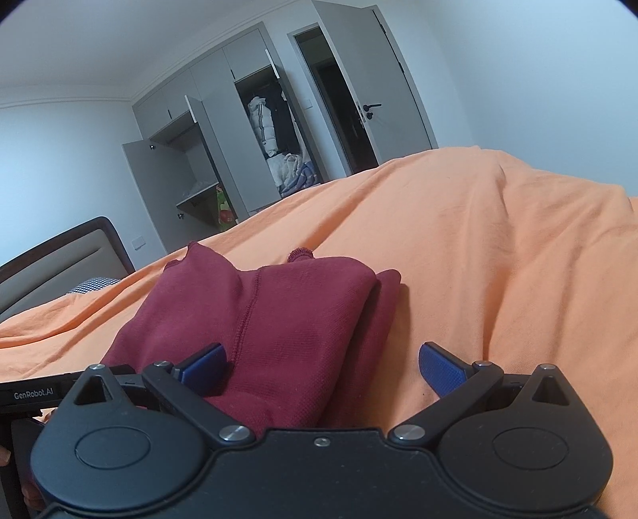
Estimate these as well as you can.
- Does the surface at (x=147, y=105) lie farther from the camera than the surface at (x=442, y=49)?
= Yes.
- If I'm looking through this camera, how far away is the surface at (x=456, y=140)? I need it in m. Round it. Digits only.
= 2.3
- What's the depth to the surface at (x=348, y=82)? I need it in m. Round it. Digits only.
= 1.8
